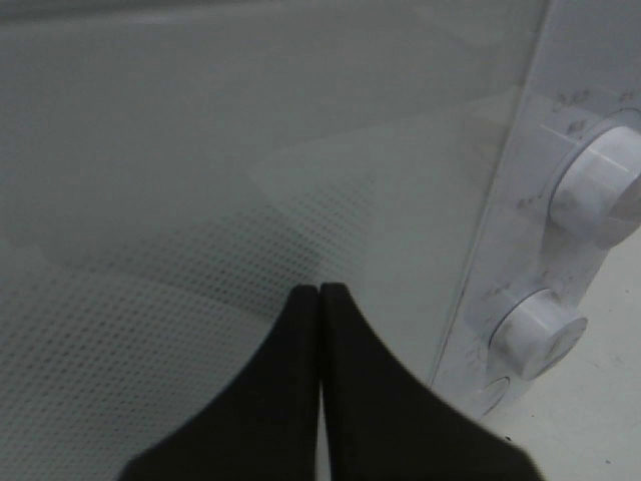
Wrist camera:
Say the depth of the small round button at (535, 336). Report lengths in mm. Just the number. 188
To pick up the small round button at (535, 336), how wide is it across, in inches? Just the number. 1.2
